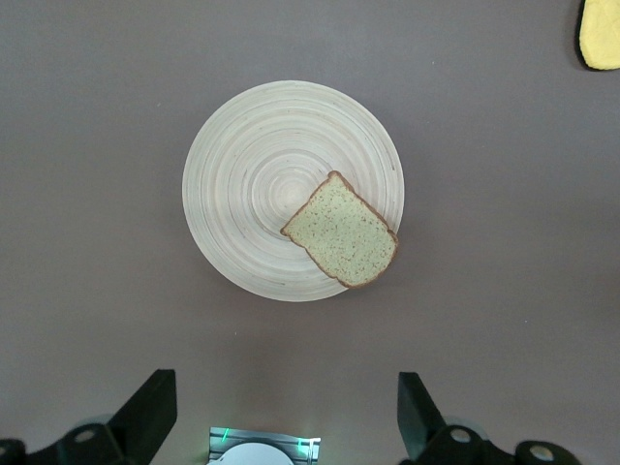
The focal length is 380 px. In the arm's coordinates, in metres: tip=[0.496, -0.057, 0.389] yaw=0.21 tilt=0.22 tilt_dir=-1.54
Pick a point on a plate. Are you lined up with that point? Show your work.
Plate: pixel (272, 142)
Going straight down, the gripper lands at: (315, 200)
Error right in the image ≈ -0.057 m
Error up in the image ≈ 0.078 m
Image right, in the arm's axes = (cos(yaw), sin(yaw)) = (cos(0.21), sin(0.21)) = (0.978, 0.208)
Image up, in the arm's axes = (-sin(yaw), cos(yaw)) = (-0.208, 0.978)
Move = error right × image right + error up × image up = -0.057 × (0.978, 0.208) + 0.078 × (-0.208, 0.978) = (-0.072, 0.064) m
Goal = tip + move = (0.496, -0.057) + (-0.072, 0.064) = (0.424, 0.007) m
Distance to move = √((-0.072)² + 0.064²) = 0.096 m
Lined up (within 0.02 m)? 0.096 ≥ 0.02, so no
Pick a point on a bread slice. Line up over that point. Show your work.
Bread slice: pixel (341, 232)
Going straight down, the gripper lands at: (315, 200)
Error right in the image ≈ 0.035 m
Error up in the image ≈ -0.041 m
Image right, in the arm's axes = (cos(yaw), sin(yaw)) = (cos(0.21), sin(0.21)) = (0.978, 0.208)
Image up, in the arm's axes = (-sin(yaw), cos(yaw)) = (-0.208, 0.978)
Move = error right × image right + error up × image up = 0.035 × (0.978, 0.208) + (-0.041) × (-0.208, 0.978) = (0.043, -0.033) m
Goal = tip + move = (0.496, -0.057) + (0.043, -0.033) = (0.539, -0.090) m
Distance to move = √(0.043² + (-0.033)²) = 0.054 m
Lined up before the move (within 0.02 m)? 0.054 ≥ 0.02, so no
